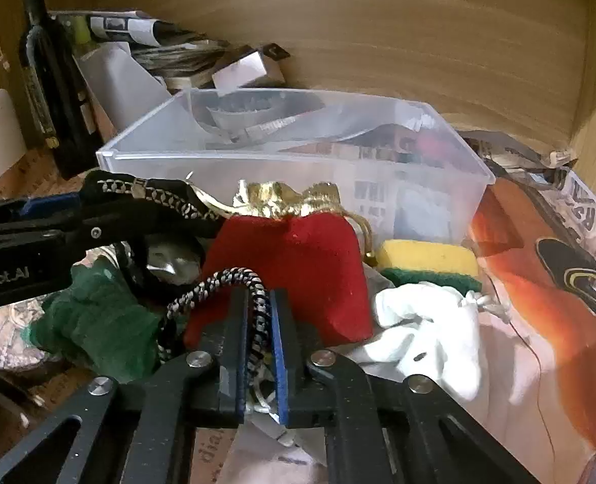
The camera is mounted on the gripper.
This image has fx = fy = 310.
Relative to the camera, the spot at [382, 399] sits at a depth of 70 millimeters.
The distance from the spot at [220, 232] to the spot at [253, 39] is 356 millimeters.
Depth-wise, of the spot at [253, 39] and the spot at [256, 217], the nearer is the spot at [256, 217].
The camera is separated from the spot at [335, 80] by 382 millimeters.
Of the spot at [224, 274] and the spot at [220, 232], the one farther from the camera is the spot at [220, 232].
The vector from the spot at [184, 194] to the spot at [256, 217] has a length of 41 millimeters.
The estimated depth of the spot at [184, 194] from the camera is 157 millimeters.
